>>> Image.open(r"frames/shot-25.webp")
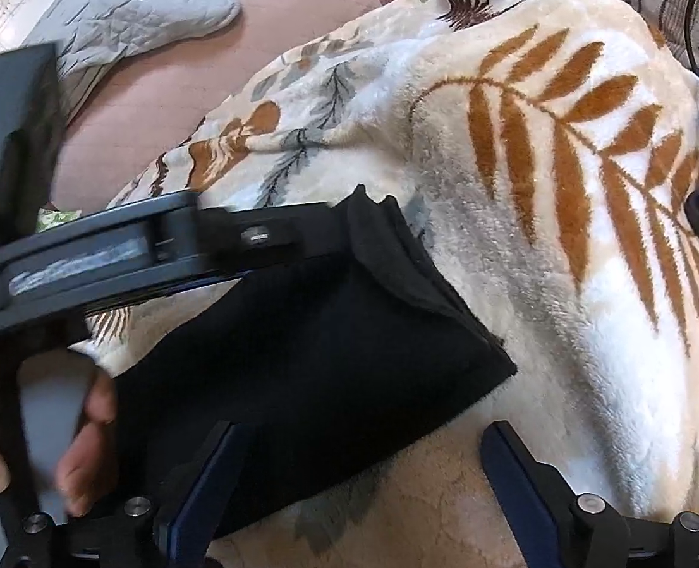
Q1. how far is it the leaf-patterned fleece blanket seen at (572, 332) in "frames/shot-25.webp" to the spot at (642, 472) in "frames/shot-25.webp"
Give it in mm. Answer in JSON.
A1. {"estimate_mm": 45}

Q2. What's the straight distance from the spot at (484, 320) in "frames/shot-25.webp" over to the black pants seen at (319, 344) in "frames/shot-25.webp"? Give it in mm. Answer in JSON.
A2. {"estimate_mm": 61}

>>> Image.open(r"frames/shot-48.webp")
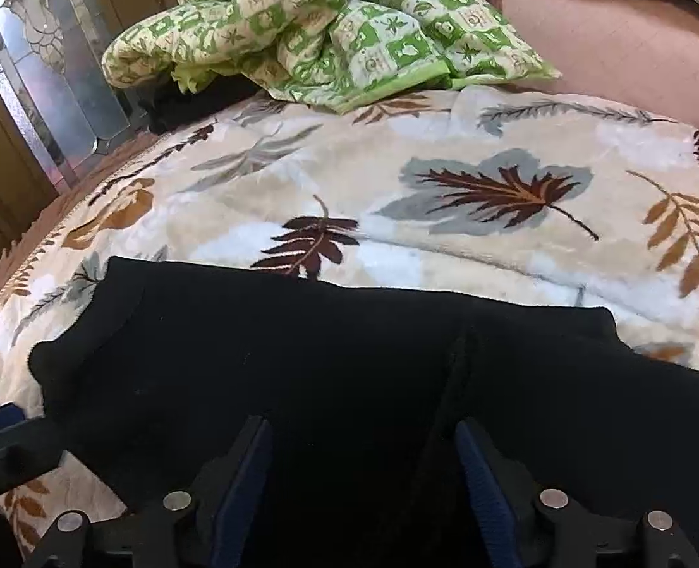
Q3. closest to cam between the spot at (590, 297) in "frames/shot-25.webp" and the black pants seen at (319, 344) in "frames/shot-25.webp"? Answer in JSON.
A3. {"estimate": "spot at (590, 297) in \"frames/shot-25.webp\""}

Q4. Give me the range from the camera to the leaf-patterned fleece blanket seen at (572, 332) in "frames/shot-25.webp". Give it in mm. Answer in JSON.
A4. {"estimate_mm": 97}

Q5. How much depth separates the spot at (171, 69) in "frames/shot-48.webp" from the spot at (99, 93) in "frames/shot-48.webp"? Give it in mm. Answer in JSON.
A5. {"estimate_mm": 256}

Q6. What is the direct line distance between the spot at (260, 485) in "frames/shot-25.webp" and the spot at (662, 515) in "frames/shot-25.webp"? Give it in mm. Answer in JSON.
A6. {"estimate_mm": 133}

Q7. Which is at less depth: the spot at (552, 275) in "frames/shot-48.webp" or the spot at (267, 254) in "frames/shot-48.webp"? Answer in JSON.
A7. {"estimate": "spot at (552, 275) in \"frames/shot-48.webp\""}

